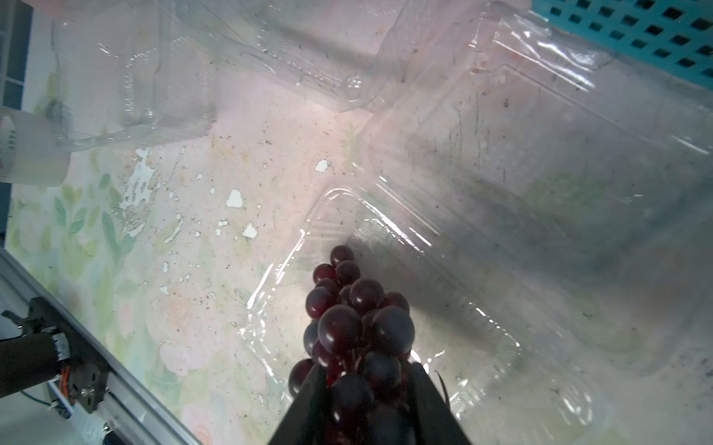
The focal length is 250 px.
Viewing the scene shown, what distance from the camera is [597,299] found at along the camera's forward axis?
15.0 centimetres

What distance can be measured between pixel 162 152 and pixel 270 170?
15.8 cm

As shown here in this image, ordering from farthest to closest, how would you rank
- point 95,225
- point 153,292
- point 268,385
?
point 95,225, point 153,292, point 268,385

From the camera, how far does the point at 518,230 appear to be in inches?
6.45

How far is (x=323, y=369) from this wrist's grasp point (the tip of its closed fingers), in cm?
1.4

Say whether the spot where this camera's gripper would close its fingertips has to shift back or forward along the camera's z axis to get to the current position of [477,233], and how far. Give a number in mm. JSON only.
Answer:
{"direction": "forward", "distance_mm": 77}

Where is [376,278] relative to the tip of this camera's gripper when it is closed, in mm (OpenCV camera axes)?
(14, -14, 102)

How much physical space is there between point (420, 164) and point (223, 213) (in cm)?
19.8

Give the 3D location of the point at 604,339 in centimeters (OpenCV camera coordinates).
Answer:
(14.6, 6.1, 14.9)

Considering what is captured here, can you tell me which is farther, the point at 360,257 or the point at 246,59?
the point at 246,59

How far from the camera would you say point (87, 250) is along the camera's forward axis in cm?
34.7

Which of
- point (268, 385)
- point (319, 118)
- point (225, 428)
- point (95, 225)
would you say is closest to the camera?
point (319, 118)

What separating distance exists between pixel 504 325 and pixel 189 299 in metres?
0.30

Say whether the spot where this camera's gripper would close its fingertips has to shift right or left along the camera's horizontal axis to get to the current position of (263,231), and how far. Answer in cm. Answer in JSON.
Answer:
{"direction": "left", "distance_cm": 9.1}

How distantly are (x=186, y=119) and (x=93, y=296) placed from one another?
27.4cm

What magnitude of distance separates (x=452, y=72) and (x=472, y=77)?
1.4 centimetres

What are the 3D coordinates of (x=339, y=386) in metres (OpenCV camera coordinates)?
(-0.006, 0.046, 0.077)

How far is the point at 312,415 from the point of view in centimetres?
7.2

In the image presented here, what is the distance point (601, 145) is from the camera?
5.83 inches

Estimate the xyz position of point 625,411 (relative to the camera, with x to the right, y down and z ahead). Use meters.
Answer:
(0.156, 0.099, 0.146)

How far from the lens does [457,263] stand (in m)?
0.18

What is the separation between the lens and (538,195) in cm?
16.0

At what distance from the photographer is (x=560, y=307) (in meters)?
0.16

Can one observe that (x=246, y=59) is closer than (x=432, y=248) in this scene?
No

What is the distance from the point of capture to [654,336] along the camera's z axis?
0.462 ft

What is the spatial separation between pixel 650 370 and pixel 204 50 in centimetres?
43.0

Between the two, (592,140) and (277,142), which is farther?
(277,142)
